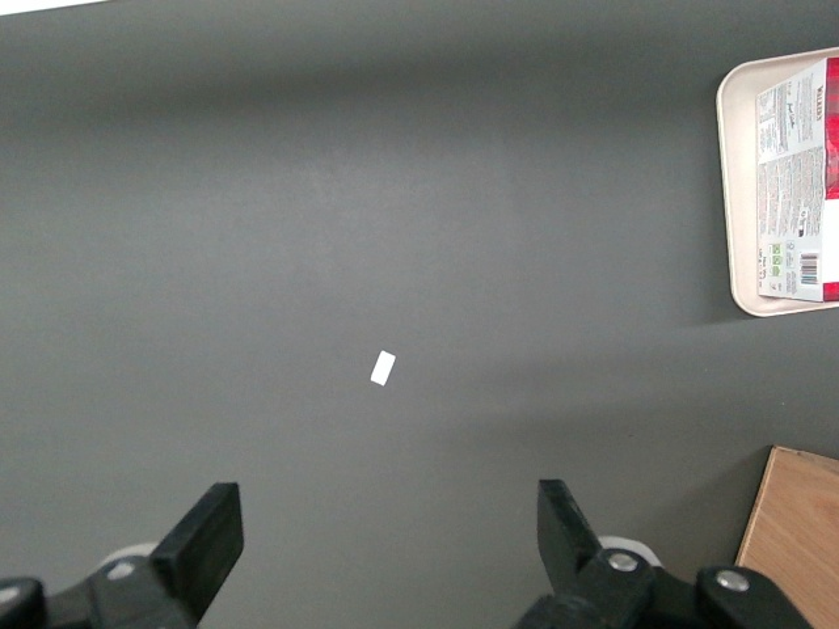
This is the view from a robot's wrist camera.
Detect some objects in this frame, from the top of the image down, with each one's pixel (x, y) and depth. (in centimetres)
white plastic tray: [737, 93], 51.9 cm
red and white box: [797, 118], 46.1 cm
small white paper piece: [380, 374], 57.8 cm

